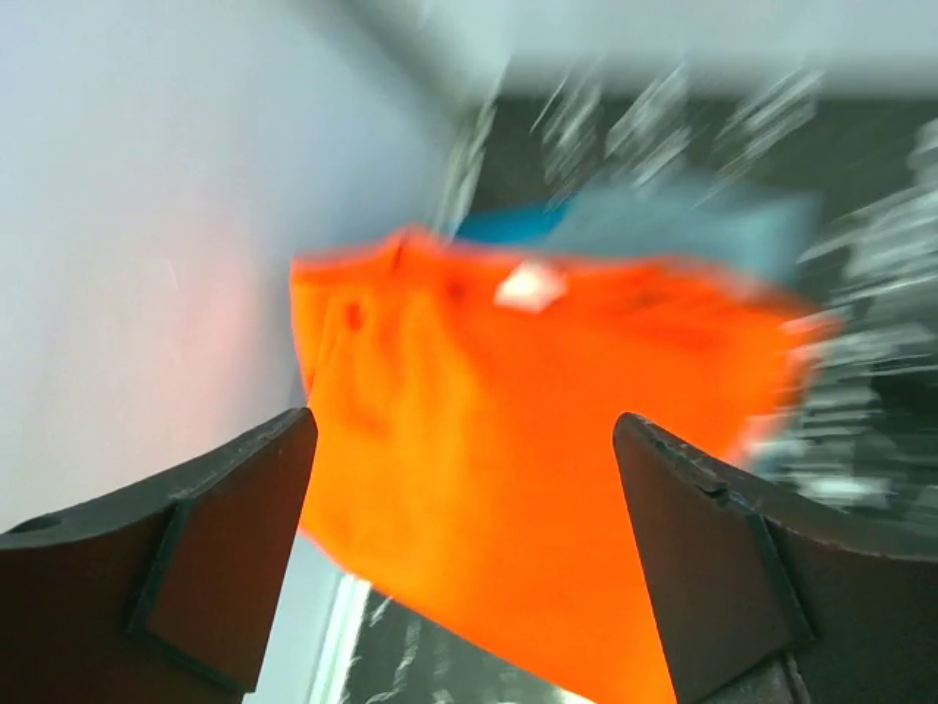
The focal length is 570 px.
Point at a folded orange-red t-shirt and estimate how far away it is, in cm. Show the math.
Position in the image: (513, 440)
Endpoints: (427, 617), (578, 258)
Size in the image = sqrt((578 - 427)**2 + (617 - 258)**2) = 389 px
Real size ~ 18.9 cm
Depth = focal length * real size / size in the image = 570 * 18.9 / 389 = 27.7 cm
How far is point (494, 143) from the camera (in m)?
0.393
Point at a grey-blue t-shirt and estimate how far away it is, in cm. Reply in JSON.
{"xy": [689, 232], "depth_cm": 29.7}
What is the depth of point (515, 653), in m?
0.263
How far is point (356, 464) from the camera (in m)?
0.312
